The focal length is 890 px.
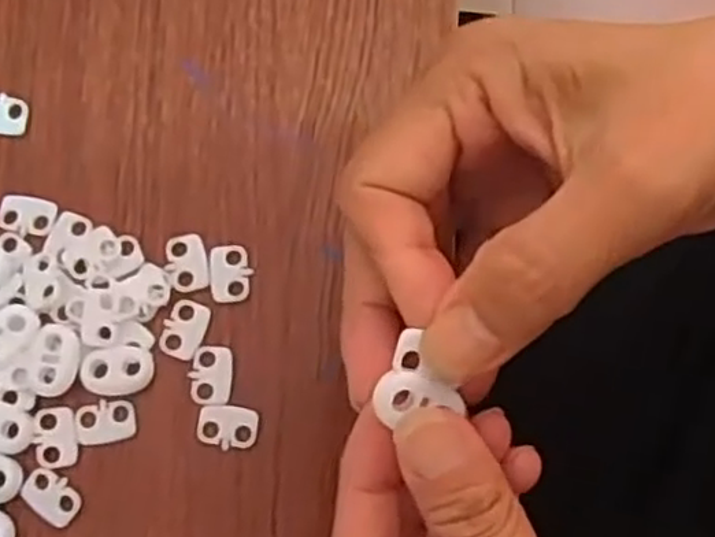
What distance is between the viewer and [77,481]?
0.273 metres

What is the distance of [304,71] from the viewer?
30.9 cm

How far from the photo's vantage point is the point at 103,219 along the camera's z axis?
0.967 feet

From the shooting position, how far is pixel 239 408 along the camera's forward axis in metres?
0.279

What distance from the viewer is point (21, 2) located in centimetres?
31.9

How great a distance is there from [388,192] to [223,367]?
9.8cm

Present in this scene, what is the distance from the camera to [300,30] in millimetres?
313

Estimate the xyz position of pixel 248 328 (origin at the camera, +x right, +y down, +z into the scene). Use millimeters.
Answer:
(-35, 19, 286)

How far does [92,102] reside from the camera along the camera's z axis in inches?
12.09

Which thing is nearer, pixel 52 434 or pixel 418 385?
pixel 418 385

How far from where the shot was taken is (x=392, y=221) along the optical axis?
0.701ft

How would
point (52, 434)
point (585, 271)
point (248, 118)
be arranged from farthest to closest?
1. point (248, 118)
2. point (52, 434)
3. point (585, 271)

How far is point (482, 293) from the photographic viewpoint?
0.196m

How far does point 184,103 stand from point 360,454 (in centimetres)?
15.0

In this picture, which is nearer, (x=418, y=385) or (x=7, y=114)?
(x=418, y=385)

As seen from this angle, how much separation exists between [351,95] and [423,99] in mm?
98

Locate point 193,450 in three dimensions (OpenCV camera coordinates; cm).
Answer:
(-5.1, 5.7, 27.6)

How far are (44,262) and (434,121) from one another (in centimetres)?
14.6

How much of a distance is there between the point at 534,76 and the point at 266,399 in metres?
0.132

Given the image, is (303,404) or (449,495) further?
(303,404)

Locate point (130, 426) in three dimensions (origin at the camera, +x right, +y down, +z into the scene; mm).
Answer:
(-72, 50, 278)

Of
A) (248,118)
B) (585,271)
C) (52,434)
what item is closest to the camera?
(585,271)

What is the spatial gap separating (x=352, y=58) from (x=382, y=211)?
113 mm
